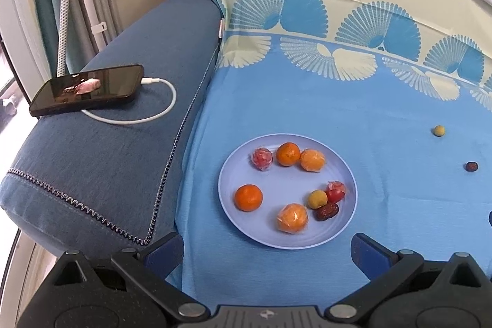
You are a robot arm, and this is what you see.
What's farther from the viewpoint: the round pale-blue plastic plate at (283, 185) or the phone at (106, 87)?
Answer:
The round pale-blue plastic plate is the more distant one.
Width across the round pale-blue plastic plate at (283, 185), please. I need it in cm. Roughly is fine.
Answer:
It measures about 20 centimetres.
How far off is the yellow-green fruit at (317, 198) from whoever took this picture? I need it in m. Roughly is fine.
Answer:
About 0.35 metres.
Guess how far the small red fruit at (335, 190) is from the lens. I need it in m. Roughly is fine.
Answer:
About 0.36 metres from the camera.
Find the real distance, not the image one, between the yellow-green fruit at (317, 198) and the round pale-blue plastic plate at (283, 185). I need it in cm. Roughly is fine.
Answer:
6 centimetres
